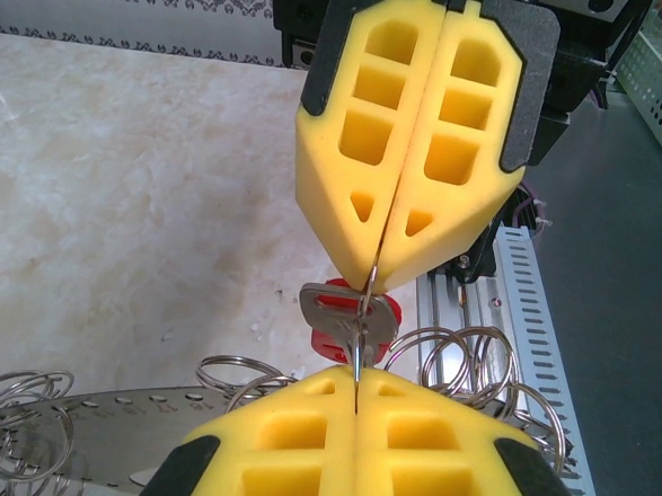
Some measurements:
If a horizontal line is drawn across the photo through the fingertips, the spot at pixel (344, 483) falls below it.
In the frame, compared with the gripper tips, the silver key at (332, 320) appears higher.
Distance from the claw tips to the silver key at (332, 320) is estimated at 21 millimeters.
